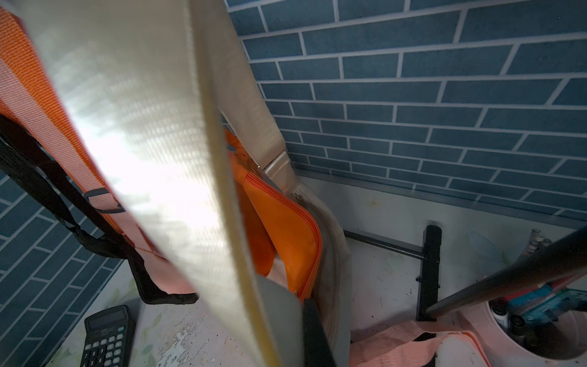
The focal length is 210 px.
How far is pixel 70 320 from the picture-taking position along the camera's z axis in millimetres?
587

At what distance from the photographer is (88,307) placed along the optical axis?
2.034 ft

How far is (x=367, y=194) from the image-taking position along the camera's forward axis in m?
0.53

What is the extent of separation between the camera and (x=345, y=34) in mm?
311

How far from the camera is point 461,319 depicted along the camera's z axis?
0.34m

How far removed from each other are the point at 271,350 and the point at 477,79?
0.40m

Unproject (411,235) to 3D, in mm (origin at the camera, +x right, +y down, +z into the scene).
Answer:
(251, 91, 449)

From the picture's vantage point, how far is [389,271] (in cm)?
42.2

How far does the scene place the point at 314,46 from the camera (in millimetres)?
342

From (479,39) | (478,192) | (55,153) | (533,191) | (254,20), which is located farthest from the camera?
(478,192)

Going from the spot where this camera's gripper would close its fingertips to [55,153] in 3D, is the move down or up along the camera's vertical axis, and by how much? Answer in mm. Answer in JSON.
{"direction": "up", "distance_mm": 85}

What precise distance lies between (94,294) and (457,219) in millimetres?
1010

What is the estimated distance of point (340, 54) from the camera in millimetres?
336

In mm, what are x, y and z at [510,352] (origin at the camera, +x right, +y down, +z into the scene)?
(274, 193, 262)

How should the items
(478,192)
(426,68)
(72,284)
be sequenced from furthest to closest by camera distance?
(72,284) > (478,192) > (426,68)

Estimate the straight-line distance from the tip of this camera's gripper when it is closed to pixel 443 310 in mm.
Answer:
293

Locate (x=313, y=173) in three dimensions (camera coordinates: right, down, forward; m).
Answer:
(0.052, -0.046, 0.616)

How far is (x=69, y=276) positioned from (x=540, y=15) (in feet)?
3.40

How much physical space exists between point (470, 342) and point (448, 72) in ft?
1.28

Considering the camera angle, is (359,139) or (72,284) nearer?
(359,139)

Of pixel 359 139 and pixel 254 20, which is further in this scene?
pixel 359 139

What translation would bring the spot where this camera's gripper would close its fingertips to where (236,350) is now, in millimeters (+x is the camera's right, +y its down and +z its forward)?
(-123, 252, 322)

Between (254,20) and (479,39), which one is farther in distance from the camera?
(254,20)

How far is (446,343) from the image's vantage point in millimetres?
340

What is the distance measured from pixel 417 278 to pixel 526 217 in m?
0.25

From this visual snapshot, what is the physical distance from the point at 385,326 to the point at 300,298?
0.34 metres

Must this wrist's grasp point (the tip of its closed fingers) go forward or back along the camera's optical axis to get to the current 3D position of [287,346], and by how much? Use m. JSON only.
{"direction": "back", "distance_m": 0.028}
